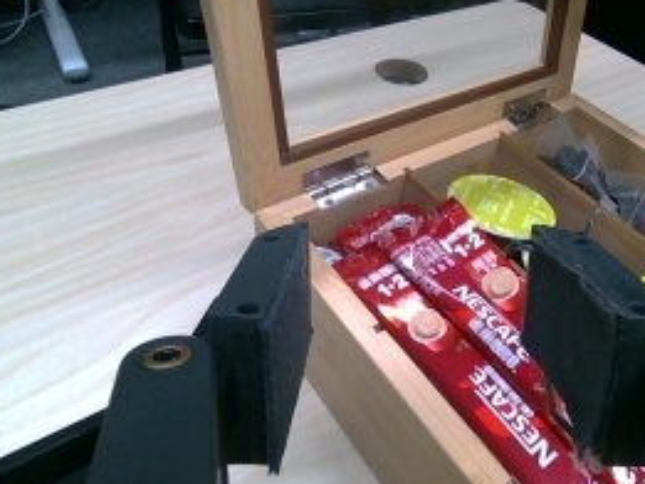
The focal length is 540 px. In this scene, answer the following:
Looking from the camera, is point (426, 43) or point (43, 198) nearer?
point (426, 43)

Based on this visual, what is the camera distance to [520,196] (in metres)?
0.260

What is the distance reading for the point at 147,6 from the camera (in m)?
2.042

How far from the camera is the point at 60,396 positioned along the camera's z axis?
0.261 metres

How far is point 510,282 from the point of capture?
217mm

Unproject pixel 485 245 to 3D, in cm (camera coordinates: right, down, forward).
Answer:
(7.1, 0.2, 22.7)

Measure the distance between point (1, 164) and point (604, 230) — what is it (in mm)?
376

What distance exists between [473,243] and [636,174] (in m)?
0.143

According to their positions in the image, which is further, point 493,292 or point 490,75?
point 490,75

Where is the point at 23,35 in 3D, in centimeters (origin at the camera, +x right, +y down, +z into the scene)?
(-96.1, -66.9, 183.3)

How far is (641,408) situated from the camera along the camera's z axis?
0.232ft

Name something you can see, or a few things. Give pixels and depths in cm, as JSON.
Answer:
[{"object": "sachets", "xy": [470, 354], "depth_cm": 19.6}]

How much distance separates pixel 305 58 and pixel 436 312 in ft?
0.402

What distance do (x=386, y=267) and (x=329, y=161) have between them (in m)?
0.063

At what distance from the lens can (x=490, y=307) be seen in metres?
0.205

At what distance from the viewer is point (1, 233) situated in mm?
331

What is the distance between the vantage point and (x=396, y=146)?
27.3 cm
